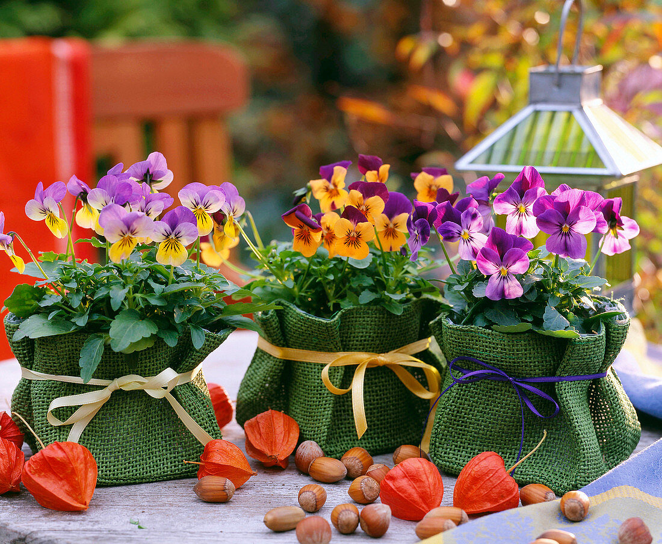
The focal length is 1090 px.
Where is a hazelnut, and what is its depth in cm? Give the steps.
Position in the image: (449, 514)
Opposite edges: (428, 512), (468, 517)
Size in pixels = √((468 - 428)² + (517 - 512)²) = 40 px
Physical size ≈ 2.2 cm
Distance from the camera = focal length × physical size / size in pixels = 1090 × 2.2 / 40 = 60.0 cm
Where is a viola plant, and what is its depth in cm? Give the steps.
Position in the image: (348, 244)
Opposite edges: (209, 262), (449, 186)
Size in pixels = √((449 - 209)² + (262 - 186)²) = 252 px
Physical size ≈ 15.5 cm
Distance from the camera = focal length × physical size / size in pixels = 1090 × 15.5 / 252 = 67.0 cm
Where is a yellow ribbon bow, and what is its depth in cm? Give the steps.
Position in the image: (105, 393)
Opposite edges: (21, 376), (180, 405)
Size in pixels = √((180 - 21)² + (405 - 376)²) = 162 px
Physical size ≈ 9.3 cm
Distance from the camera = focal length × physical size / size in pixels = 1090 × 9.3 / 162 = 62.6 cm
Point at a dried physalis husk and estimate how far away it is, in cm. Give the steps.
Position in the image: (61, 476)
Opposite edges: (23, 470), (96, 482)
Size in pixels = √((96 - 23)² + (482 - 470)²) = 74 px
Physical size ≈ 4.0 cm
Distance from the camera = focal length × physical size / size in pixels = 1090 × 4.0 / 74 = 58.9 cm
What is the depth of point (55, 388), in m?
0.632
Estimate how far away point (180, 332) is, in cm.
62.2
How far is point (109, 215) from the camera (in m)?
0.578
